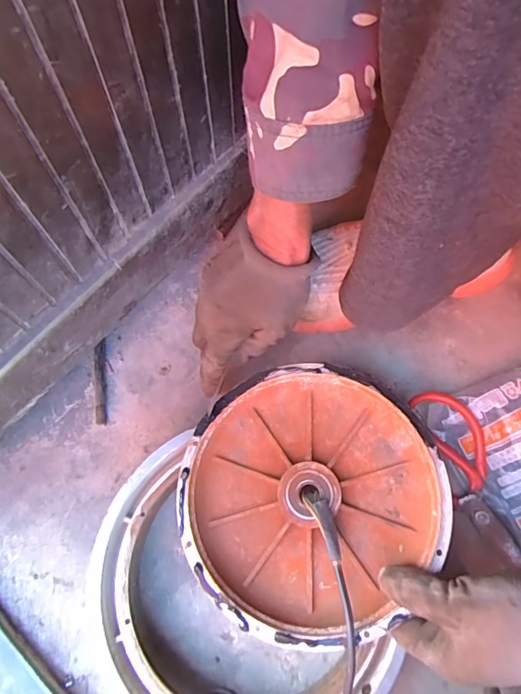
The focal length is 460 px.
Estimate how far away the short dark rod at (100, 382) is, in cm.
47.3
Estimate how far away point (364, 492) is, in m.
0.358
